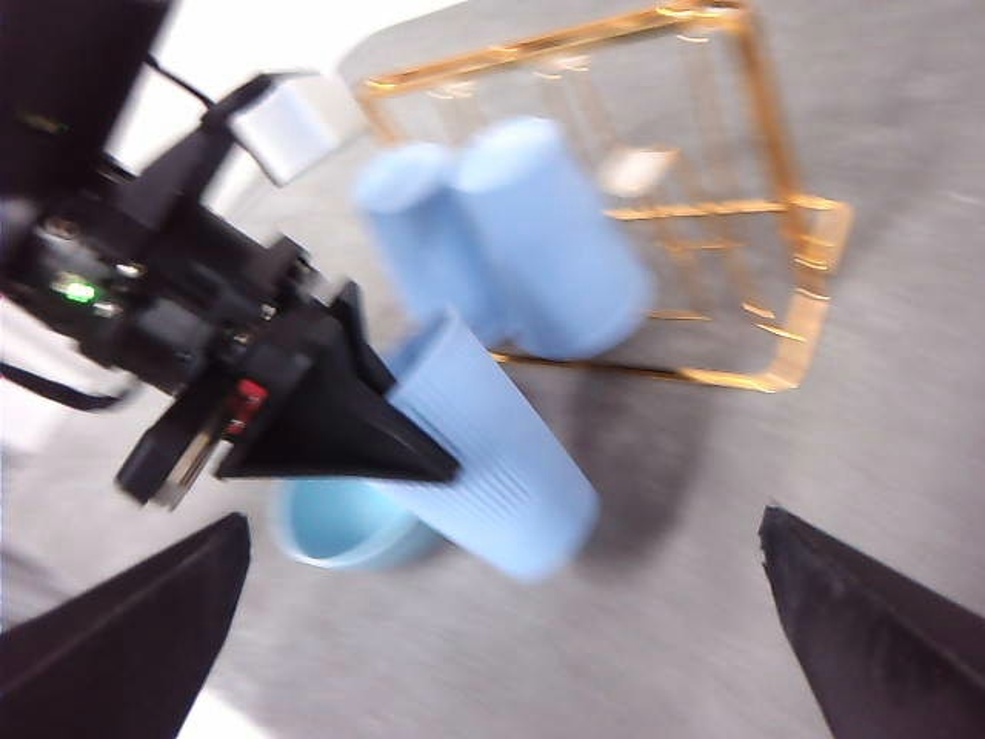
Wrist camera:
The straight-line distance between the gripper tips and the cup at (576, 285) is 10 inches.
